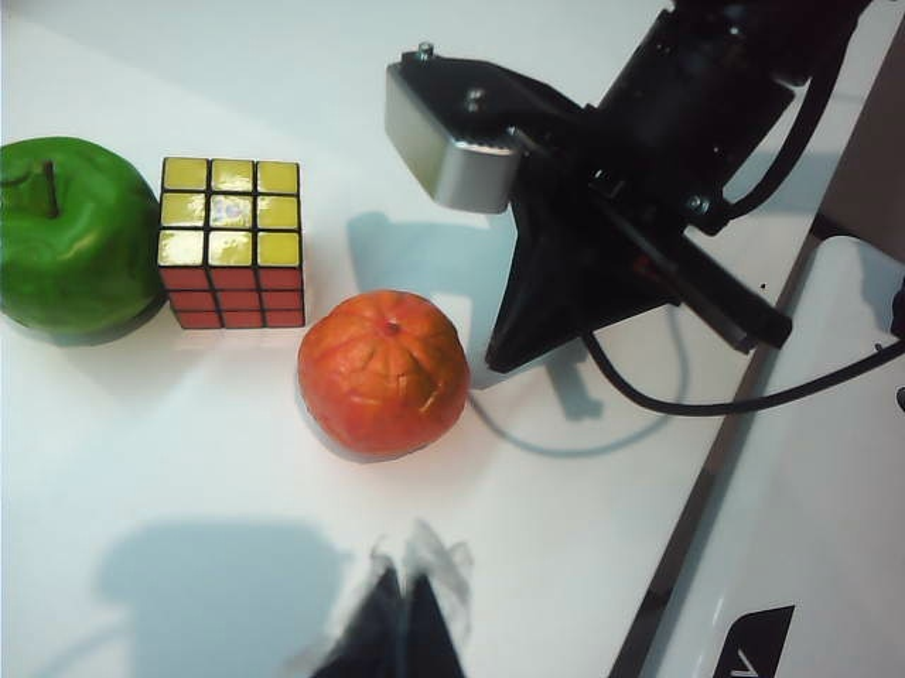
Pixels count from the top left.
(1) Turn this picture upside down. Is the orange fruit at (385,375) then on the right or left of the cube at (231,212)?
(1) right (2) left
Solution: 2
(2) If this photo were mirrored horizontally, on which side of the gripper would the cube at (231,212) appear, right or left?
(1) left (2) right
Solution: 2
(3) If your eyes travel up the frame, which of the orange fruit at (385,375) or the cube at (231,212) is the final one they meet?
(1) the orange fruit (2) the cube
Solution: 2
